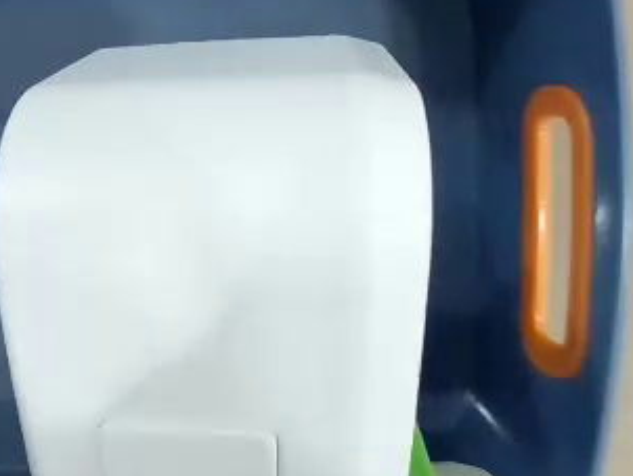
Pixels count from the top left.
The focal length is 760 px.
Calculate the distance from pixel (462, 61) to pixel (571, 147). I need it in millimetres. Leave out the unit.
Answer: 69
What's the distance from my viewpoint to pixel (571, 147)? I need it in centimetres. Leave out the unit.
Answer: 20.4
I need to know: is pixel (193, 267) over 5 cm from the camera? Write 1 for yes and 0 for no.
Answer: 1
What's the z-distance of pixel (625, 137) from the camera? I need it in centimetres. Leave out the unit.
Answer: 17.6
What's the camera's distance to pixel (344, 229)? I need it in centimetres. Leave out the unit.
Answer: 8.1
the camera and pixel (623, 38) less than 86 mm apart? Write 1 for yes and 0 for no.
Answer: 0
